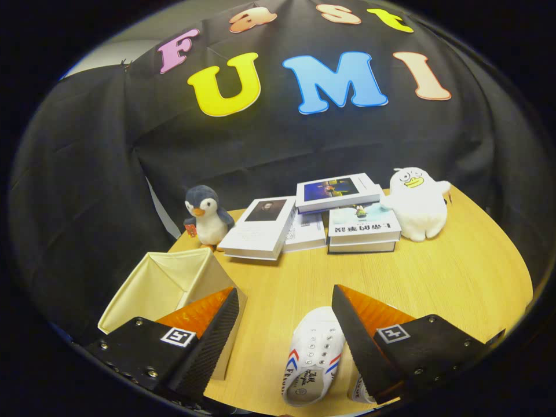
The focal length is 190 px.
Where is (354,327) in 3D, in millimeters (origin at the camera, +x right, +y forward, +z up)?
(43, 81, -77)

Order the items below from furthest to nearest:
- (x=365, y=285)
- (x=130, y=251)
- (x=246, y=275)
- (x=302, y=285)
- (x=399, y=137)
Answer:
(x=130, y=251)
(x=399, y=137)
(x=246, y=275)
(x=302, y=285)
(x=365, y=285)

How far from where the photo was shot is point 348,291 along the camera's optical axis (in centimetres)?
12.1

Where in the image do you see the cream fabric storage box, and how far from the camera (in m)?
(168,284), 0.378 m

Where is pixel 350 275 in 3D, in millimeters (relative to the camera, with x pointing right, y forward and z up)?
(156, 365, -164)

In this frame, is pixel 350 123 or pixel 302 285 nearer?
pixel 302 285

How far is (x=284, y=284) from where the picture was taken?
0.40 m

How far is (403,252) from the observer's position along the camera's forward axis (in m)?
0.36

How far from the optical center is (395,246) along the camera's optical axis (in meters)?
0.39

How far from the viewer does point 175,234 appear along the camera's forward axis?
1082 millimetres

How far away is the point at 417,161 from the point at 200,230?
0.91 metres

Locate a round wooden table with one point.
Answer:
(447, 278)

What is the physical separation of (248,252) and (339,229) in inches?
8.98

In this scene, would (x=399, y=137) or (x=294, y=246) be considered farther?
(x=399, y=137)

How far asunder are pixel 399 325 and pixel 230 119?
0.86 m

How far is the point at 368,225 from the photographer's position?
1.306 ft

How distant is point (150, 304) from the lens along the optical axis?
0.996 ft

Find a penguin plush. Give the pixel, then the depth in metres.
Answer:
[207, 214], 0.531 metres

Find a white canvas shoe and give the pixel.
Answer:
[314,359]

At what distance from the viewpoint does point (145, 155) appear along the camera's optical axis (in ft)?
2.79

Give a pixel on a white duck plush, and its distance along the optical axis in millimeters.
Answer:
(418, 203), 355 millimeters

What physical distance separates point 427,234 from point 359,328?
1.428 ft
